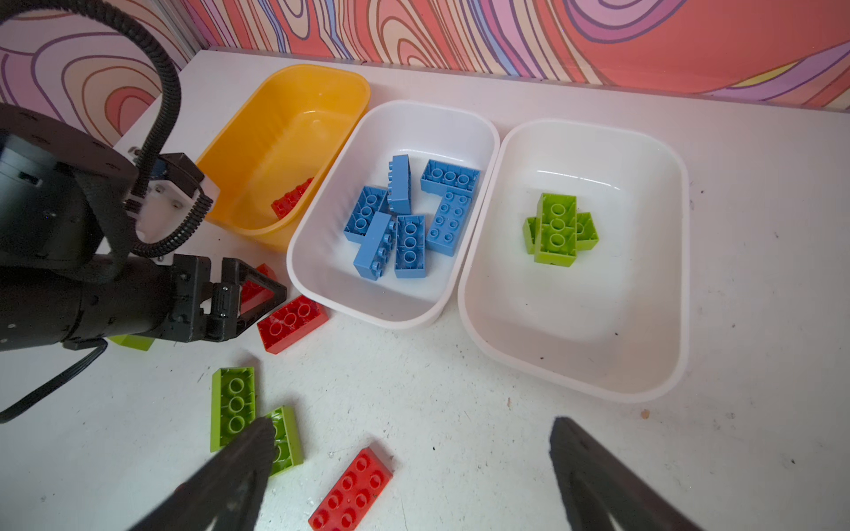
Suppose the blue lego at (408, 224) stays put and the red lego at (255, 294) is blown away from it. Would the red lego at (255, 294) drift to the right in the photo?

no

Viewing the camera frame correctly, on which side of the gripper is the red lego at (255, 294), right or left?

left

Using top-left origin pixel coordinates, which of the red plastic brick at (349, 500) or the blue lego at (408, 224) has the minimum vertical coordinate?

the blue lego

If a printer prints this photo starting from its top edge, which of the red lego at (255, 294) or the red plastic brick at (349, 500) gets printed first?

the red lego

